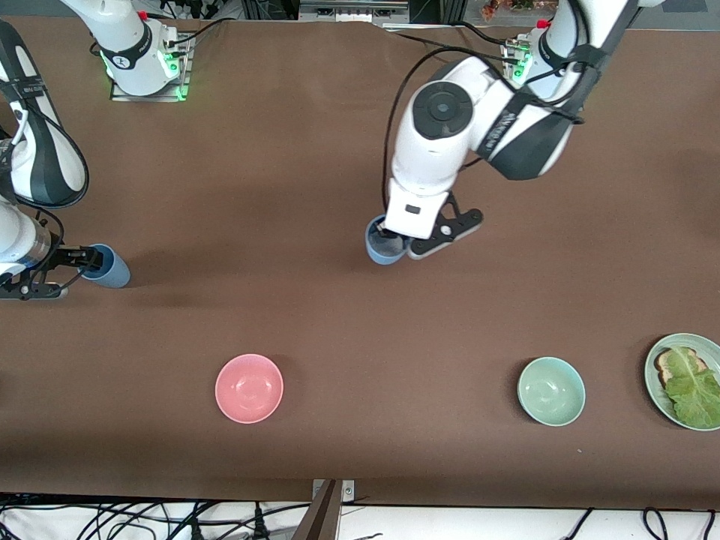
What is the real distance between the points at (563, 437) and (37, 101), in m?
1.093
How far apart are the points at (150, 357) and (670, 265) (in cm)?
117.2
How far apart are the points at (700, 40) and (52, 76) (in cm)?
171.9
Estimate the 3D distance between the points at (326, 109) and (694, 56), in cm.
99.3
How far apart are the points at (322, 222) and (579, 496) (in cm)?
77.7
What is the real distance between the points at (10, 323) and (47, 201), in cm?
48.6
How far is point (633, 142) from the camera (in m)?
1.212
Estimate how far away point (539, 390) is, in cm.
101.5
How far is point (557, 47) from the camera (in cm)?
111.2
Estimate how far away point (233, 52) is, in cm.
129.6
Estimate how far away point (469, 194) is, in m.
1.166
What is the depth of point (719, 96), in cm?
126.2
